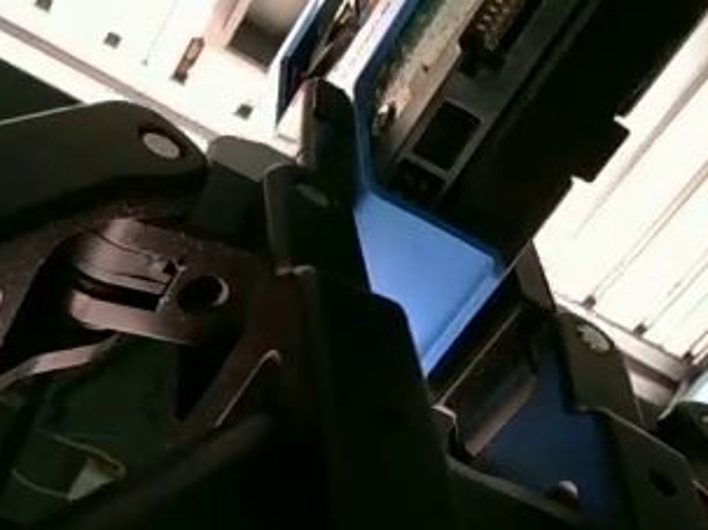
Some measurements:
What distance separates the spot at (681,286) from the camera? 0.560 meters
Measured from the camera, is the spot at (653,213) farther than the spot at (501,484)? Yes
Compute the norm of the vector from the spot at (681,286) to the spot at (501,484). 0.497 meters
